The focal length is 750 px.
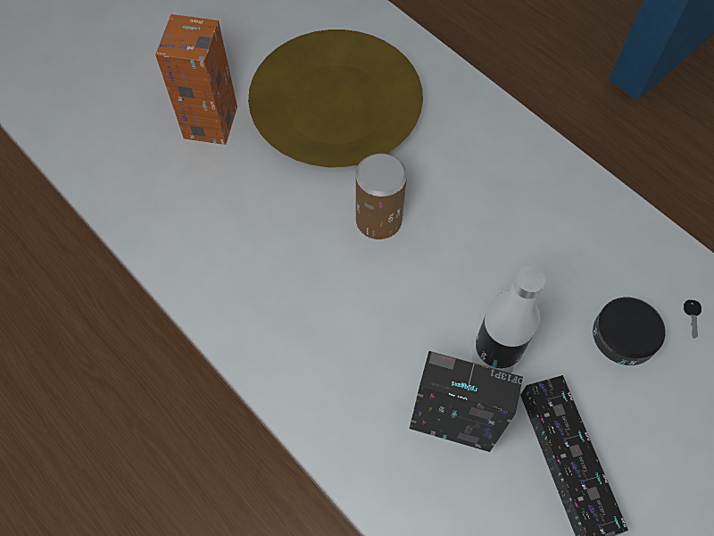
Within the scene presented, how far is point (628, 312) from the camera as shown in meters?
0.975

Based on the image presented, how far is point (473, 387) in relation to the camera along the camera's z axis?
791 mm

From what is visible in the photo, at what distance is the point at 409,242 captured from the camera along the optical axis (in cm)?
106.1

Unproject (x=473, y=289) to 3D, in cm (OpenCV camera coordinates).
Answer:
(15.9, 3.0, 102.8)

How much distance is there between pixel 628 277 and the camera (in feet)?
3.401

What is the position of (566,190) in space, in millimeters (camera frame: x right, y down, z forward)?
(305, -113, 1100)

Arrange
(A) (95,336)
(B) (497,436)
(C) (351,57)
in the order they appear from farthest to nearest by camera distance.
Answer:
(A) (95,336) → (C) (351,57) → (B) (497,436)

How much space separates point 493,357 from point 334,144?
0.418 meters

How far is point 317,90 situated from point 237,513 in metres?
0.856

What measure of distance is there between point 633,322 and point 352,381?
0.368m

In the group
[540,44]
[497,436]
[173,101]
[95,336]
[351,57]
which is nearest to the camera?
[497,436]

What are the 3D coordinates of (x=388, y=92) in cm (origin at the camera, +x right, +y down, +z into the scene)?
(4.9, -27.3, 117.4)

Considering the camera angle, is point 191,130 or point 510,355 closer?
point 510,355

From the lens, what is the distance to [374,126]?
114.7 centimetres

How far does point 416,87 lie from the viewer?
45.59 inches

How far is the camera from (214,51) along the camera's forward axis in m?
1.010

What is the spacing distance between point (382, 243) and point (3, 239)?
1145 mm

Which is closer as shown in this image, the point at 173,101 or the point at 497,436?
the point at 497,436

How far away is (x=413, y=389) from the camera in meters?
0.964

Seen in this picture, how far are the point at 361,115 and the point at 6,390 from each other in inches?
40.39

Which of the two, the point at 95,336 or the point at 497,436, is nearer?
the point at 497,436

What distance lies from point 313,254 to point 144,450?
75.7 cm

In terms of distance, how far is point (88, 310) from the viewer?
1713 mm
